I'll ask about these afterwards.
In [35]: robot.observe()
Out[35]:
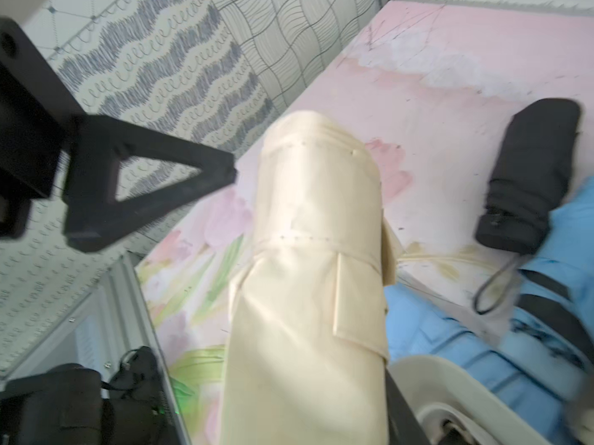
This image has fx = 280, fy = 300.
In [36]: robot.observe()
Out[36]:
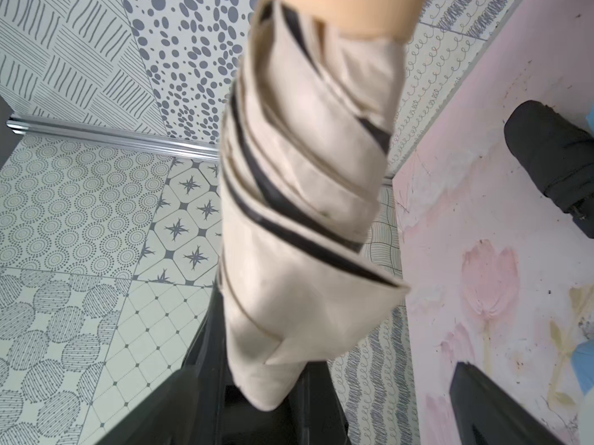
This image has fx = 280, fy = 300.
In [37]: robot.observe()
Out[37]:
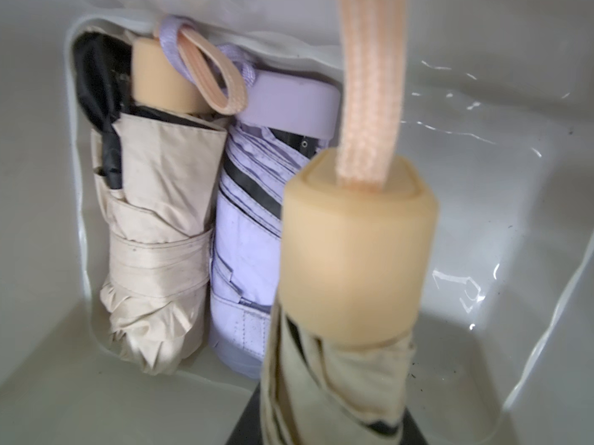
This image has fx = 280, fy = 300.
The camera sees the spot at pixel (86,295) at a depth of 18.3 cm.
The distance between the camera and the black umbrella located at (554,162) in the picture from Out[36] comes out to 26.4 cm.
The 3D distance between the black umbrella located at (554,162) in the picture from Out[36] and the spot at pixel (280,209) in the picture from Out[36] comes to 33.7 cm.
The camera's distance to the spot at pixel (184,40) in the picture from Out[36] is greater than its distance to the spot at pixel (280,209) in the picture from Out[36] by 46.8 cm.
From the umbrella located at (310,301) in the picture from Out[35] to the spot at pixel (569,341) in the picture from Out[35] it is 23.5 cm.
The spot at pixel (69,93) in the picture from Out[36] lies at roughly 66.2 cm from the camera.
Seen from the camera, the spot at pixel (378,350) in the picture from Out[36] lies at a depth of 62.5 cm.
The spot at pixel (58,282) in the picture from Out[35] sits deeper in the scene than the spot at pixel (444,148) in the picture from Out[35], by 18.1 cm.
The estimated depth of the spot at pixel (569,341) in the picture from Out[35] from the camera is 18.5 cm.
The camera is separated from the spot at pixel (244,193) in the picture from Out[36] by 6.5 cm.
